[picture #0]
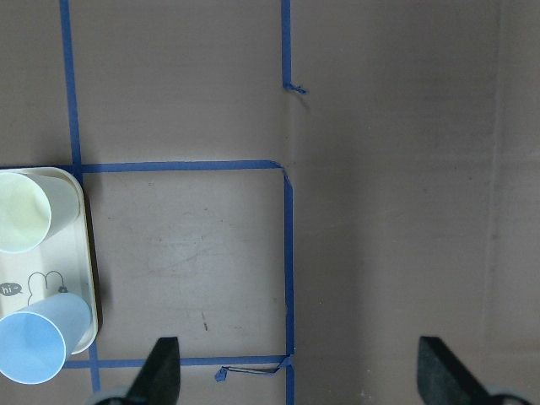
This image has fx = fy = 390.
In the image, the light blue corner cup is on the left.
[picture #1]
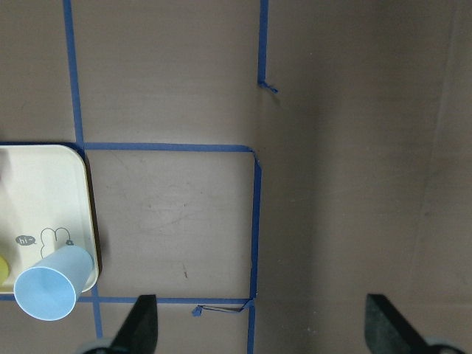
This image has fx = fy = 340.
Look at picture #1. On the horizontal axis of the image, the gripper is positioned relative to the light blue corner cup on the right.
